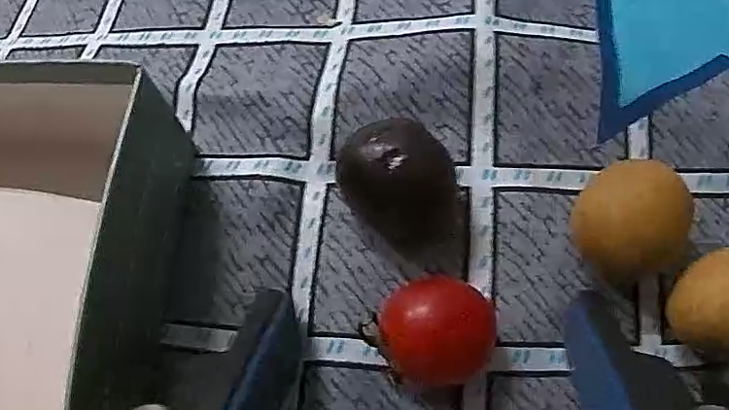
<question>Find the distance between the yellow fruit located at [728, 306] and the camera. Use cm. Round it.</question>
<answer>That's 11 centimeters.</answer>
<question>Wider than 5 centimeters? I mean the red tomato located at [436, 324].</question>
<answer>no</answer>
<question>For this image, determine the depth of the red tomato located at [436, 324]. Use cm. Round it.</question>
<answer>Somewhere near 11 centimeters.</answer>
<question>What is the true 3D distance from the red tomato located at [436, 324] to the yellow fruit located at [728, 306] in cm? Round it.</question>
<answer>Approximately 6 centimeters.</answer>
